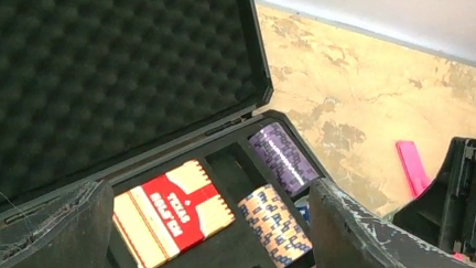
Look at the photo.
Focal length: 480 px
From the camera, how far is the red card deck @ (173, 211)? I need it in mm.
Its depth is about 395 mm.
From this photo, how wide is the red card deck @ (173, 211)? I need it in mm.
89 mm, roughly.
